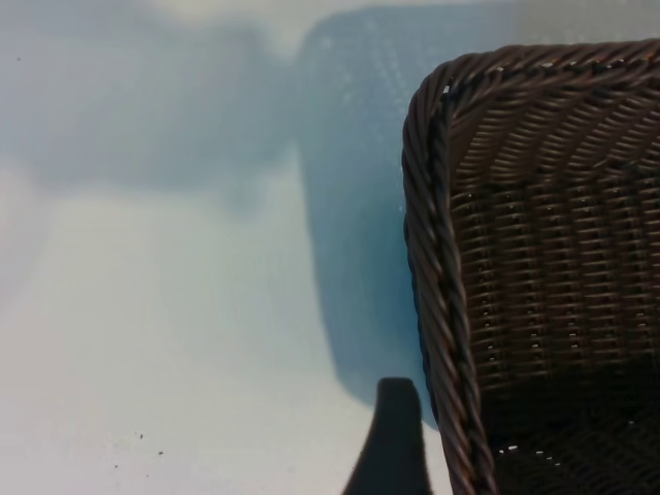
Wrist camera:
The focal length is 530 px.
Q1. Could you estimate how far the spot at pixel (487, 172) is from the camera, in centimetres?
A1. 28.0

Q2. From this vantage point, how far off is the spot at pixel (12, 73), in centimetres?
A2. 26.6

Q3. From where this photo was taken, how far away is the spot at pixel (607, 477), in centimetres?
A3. 26.5

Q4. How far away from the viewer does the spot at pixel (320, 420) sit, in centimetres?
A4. 28.4

